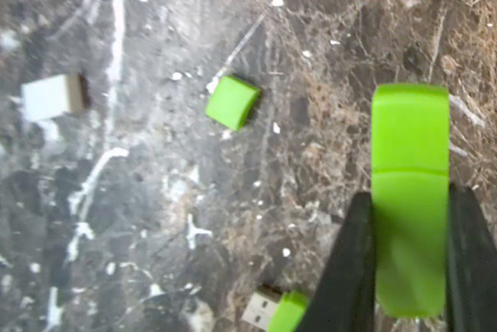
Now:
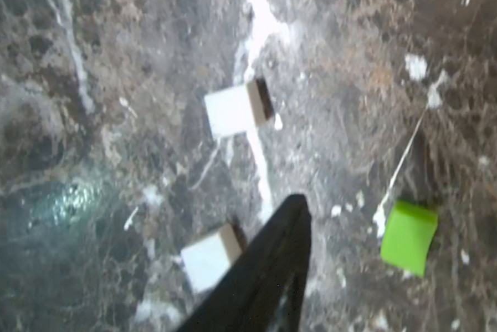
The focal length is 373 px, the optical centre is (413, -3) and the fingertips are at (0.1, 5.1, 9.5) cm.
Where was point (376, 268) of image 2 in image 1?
[200, 128]
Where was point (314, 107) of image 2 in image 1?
out of view
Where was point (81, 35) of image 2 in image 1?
out of view
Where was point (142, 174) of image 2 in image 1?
[3, 19]
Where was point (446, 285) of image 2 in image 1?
[256, 150]
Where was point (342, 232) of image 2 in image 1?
[177, 95]
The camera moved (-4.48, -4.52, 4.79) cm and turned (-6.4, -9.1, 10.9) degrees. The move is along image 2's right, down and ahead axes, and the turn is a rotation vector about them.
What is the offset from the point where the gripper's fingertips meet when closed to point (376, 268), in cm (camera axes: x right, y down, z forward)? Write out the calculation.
Match in image 1: (200, 128)
Lens distortion: small
With the camera's turn undone = (200, 128) rotated by (6.4, 9.1, -10.9) degrees = (299, 104)
Shift in y = 104 - 268 = -164 px
Pixels from centre = 104 - (-3) = 107 px
Depth = (focal length * move down - pixels from centre * move ahead) / shift = (373 * (-4.52) - 107 * 4.79) / (-164) = (-1685.96 - 512.53) / (-164) = -2198.49 / (-164) = 13.4 cm
Right of the camera ~ -1.3 cm
Down from the camera ~ 9.1 cm
From the fingertips = (right, down, depth) - fingertips = (-1.3, 9.1, 13.4) - (0.1, 5.1, 9.5) = (-1.4, 4.0, 3.9) cm
If I closed now, would that point be between the fingertips? no
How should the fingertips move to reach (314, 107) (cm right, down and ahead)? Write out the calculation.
Match in image 1: out of view, so can't triangulate
Depth by eye ~ 14.4 cm
Right of the camera ~ -3.8 cm
Down from the camera ~ 4.0 cm
From the fingertips = (right, down, depth) - fingertips = (-3.8, 4.0, 14.4) - (0.1, 5.1, 9.5) = (-3.9, -1.1, 4.9) cm
If I closed now, would that point be between the fingertips? no
